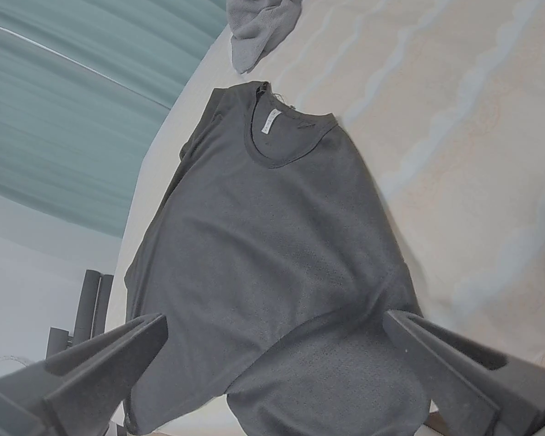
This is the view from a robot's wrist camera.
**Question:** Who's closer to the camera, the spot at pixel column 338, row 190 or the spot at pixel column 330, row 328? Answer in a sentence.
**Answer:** For the spot at pixel column 338, row 190 versus the spot at pixel column 330, row 328, closer to the camera is the spot at pixel column 330, row 328.

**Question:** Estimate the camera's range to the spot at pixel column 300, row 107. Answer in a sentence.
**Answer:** The camera sees the spot at pixel column 300, row 107 at a depth of 9 in.

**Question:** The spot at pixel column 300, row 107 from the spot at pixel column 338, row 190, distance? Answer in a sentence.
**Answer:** The segment joining the spot at pixel column 300, row 107 and the spot at pixel column 338, row 190 has a length of 5 in.

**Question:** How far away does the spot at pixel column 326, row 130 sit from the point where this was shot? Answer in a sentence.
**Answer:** The z-distance from the camera to the spot at pixel column 326, row 130 is 7 in.

